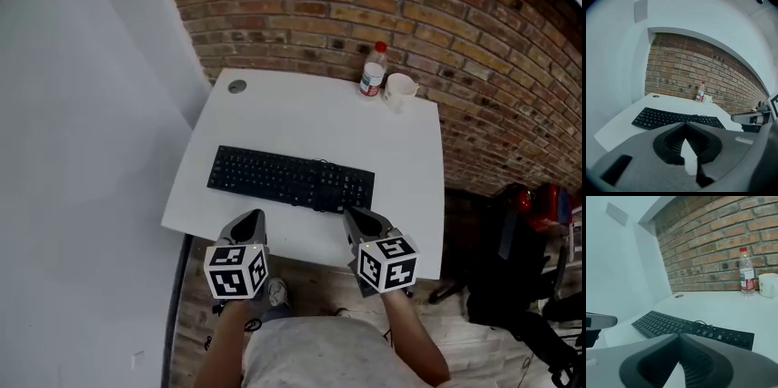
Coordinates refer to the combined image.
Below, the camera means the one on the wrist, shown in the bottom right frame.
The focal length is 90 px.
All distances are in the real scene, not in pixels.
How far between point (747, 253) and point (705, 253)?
0.815 ft

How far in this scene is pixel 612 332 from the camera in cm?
37.5

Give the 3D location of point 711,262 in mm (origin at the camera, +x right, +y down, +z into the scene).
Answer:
(173, -176, 532)

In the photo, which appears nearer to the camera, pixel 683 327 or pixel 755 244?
pixel 683 327

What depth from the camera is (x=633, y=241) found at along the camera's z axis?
0.644m

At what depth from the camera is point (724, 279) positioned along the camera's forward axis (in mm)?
515

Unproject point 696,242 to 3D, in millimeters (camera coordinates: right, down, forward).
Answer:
(94, -308, 542)

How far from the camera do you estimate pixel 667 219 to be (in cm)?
60.9

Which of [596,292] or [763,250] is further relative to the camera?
[596,292]

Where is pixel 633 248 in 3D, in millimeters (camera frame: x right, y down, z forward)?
(-397, -352, 671)

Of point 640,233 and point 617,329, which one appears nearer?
point 617,329

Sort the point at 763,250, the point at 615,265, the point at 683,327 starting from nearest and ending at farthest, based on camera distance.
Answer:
the point at 683,327 < the point at 763,250 < the point at 615,265

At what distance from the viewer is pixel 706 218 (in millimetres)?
447

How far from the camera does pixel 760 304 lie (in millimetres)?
303

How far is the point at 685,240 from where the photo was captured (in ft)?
1.923

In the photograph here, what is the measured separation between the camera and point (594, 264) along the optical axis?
0.516 meters

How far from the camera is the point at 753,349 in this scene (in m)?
0.163

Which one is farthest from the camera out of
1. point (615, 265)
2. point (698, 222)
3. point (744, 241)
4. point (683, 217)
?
point (615, 265)

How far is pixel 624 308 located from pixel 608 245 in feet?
1.719

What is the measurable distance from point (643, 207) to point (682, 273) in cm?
58.6

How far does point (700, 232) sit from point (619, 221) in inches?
28.29

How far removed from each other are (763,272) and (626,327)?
71.6 centimetres

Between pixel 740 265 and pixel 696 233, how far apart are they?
0.326 meters
